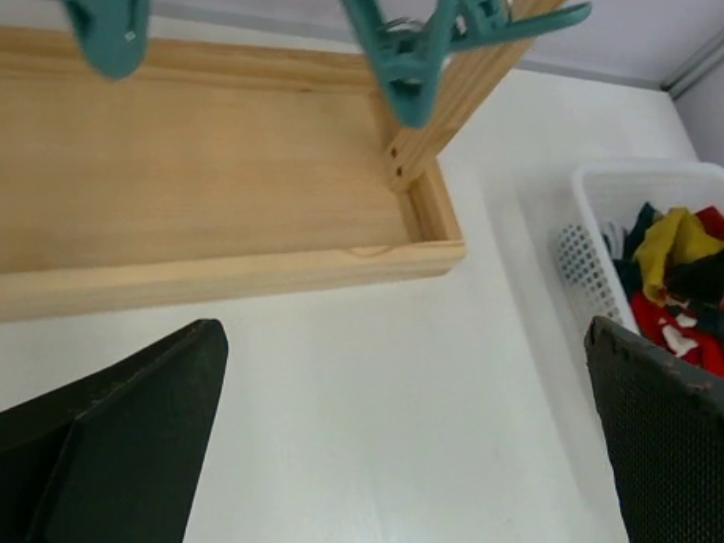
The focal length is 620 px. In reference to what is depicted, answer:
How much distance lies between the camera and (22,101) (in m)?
0.532

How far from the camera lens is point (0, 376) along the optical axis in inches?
17.60

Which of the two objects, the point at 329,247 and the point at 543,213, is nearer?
the point at 329,247

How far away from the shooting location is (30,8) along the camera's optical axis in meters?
0.582

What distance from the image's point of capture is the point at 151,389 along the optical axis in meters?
0.111

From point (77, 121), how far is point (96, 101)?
2.8 centimetres

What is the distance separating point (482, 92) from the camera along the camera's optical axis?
1.636 ft

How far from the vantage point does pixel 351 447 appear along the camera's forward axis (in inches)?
20.33

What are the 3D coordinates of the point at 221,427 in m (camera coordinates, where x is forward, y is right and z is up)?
(0.486, -0.109, -0.121)

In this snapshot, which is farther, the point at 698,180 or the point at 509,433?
the point at 698,180

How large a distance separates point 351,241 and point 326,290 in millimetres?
58

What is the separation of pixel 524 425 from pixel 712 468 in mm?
525

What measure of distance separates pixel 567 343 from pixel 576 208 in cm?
14.7

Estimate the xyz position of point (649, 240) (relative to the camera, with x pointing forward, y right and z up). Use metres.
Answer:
(0.607, 0.292, 0.032)

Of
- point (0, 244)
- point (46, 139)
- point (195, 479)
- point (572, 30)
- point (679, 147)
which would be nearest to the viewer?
point (195, 479)

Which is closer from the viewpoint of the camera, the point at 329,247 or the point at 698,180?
the point at 329,247

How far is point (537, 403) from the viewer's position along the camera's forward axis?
60.1 cm

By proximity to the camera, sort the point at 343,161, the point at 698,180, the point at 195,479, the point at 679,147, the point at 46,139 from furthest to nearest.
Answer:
1. the point at 679,147
2. the point at 698,180
3. the point at 343,161
4. the point at 46,139
5. the point at 195,479

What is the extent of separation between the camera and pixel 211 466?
1.549ft

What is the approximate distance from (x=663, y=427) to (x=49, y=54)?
568mm

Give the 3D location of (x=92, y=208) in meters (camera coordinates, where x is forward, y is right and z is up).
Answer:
(0.517, -0.222, 0.052)

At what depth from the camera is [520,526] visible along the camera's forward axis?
54.1 centimetres

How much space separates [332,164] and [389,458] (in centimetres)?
29.0
